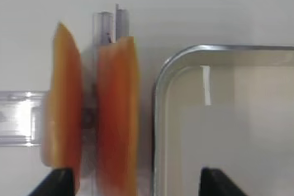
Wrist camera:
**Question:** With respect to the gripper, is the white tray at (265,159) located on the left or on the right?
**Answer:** The white tray at (265,159) is positioned to the gripper's right.

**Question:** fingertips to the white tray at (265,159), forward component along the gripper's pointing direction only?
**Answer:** Ignoring sideways offset, the white tray at (265,159) is ahead of the fingertips along the gripper's pointing direction by 0.125 m.

